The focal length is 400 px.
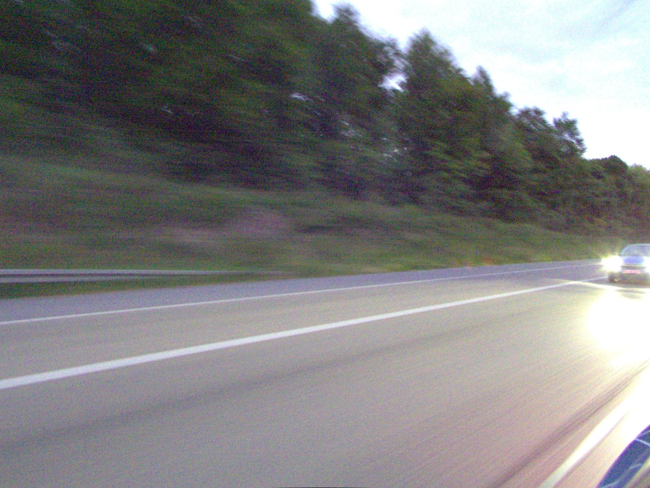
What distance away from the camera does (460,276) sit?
16409mm

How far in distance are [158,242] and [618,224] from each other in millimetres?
70193

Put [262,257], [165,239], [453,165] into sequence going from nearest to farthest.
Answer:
1. [165,239]
2. [262,257]
3. [453,165]

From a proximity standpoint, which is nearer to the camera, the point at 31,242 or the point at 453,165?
the point at 31,242

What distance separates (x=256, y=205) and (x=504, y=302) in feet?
41.1

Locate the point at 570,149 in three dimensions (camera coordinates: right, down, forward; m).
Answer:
(34.50, -12.83, 56.69)

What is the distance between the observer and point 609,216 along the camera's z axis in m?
65.0

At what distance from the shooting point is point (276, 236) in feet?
58.1

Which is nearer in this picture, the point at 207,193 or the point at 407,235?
the point at 207,193

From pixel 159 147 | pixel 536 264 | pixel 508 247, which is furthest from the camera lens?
pixel 508 247

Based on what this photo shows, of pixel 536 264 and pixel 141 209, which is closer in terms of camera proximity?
pixel 141 209

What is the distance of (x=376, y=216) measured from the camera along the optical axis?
75.2 feet

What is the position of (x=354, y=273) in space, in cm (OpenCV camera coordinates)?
(123, 119, 1705)

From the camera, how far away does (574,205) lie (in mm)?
64936

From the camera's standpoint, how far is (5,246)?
11284 mm

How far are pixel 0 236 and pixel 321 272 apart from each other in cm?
1022

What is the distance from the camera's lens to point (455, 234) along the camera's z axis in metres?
26.9

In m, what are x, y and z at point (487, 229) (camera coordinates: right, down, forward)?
(12.29, -1.01, 30.50)

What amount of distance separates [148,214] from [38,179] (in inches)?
139

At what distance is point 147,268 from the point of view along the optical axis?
11.8 meters

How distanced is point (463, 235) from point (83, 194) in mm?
22221

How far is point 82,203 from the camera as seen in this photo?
13.5 m

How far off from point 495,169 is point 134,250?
3863 centimetres
